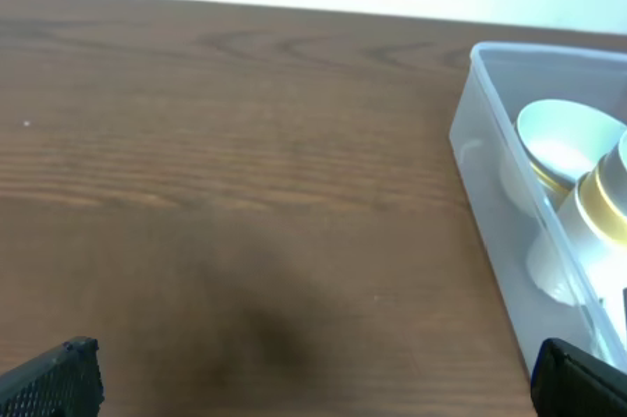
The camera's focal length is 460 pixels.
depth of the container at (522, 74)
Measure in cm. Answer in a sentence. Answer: Its depth is about 40.8 cm.
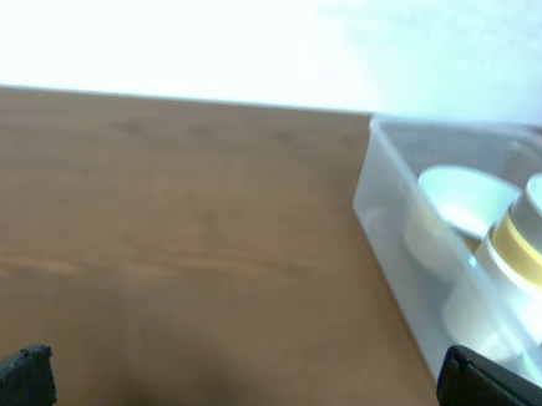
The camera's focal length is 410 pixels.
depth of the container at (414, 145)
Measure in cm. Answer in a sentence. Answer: Its depth is about 39.5 cm.
